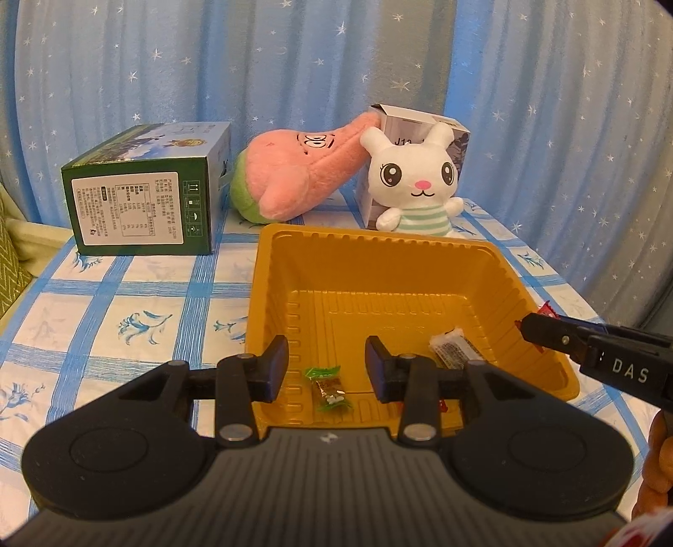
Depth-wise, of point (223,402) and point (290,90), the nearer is point (223,402).
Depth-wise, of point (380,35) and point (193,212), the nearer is point (193,212).
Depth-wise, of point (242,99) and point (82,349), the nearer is point (82,349).
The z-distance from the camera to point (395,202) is 386 mm.
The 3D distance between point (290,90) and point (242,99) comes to 106 mm.
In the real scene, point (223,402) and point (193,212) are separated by 317 mm, point to point.
